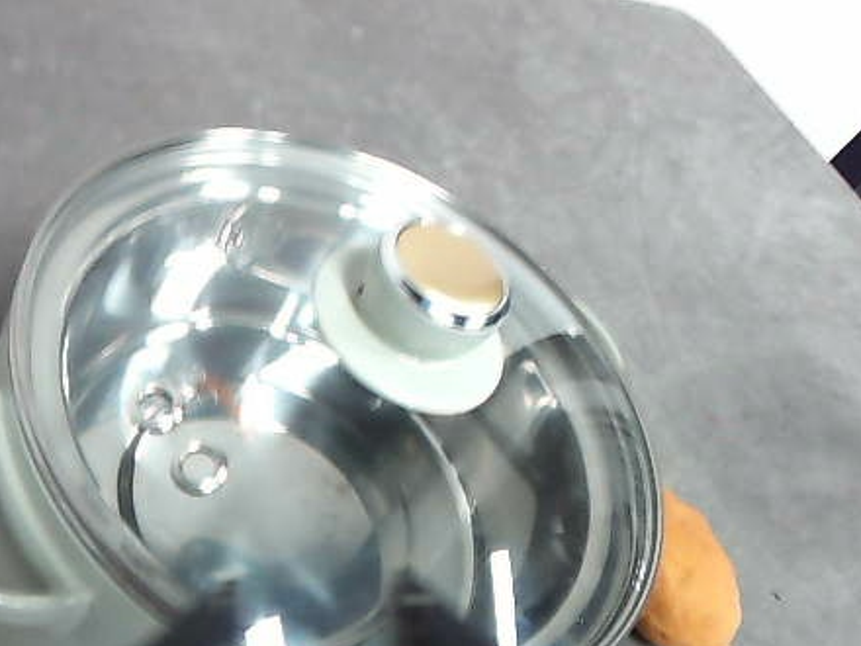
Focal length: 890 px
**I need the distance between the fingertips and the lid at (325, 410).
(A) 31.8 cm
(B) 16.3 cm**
(A) 31.8 cm

